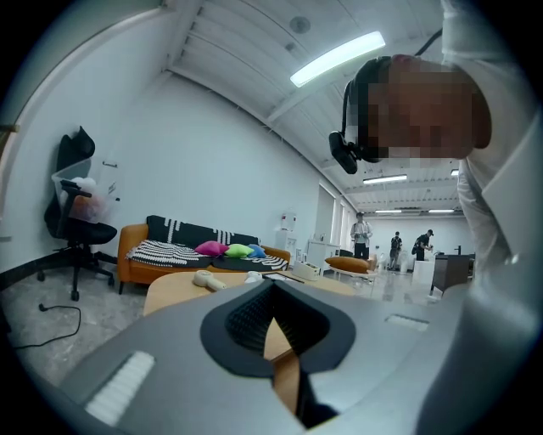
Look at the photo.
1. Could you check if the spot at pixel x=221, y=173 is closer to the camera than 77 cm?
no
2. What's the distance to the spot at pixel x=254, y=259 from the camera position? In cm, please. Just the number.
146.1
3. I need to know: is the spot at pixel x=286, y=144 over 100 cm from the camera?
yes
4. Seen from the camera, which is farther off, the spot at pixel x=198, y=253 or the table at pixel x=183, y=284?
spot at pixel x=198, y=253
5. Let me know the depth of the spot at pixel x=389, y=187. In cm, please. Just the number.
329.3
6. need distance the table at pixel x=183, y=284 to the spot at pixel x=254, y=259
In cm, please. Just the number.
112.5
